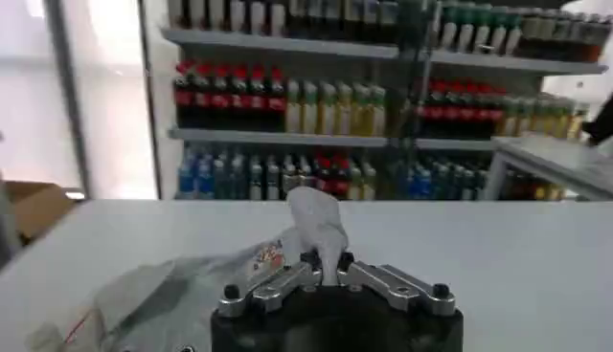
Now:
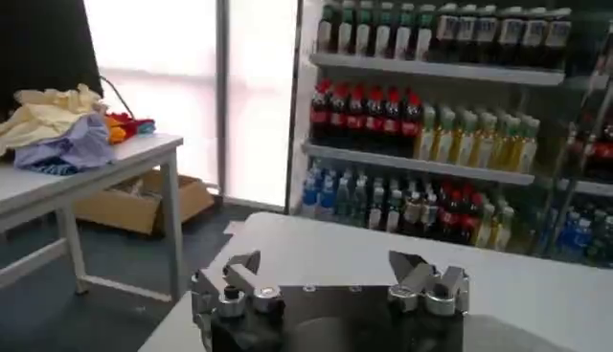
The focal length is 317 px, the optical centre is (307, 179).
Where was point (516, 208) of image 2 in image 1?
[377, 168]
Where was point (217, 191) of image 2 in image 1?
[81, 194]
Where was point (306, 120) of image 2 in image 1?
[170, 102]
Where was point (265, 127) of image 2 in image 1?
[130, 116]
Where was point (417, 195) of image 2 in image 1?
[292, 168]
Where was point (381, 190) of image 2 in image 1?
[258, 168]
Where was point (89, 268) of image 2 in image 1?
out of view
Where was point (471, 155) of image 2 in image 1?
[335, 124]
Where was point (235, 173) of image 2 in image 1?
[101, 171]
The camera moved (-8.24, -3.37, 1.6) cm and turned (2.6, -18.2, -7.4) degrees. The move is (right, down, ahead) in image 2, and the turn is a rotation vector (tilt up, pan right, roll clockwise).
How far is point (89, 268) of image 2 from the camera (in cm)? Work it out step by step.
Same point in image 1: out of view, so can't triangulate
Depth: about 159.4 cm
